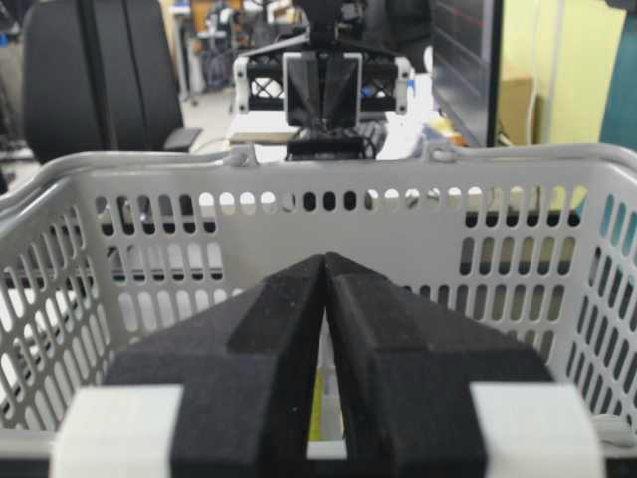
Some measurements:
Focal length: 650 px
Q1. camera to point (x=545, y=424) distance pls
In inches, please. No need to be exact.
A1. 3 inches

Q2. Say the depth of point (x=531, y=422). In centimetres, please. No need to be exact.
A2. 8 centimetres

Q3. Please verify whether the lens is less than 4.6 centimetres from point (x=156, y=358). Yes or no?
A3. no

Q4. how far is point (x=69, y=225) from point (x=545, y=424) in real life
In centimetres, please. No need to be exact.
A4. 42 centimetres

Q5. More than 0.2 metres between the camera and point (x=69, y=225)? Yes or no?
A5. yes

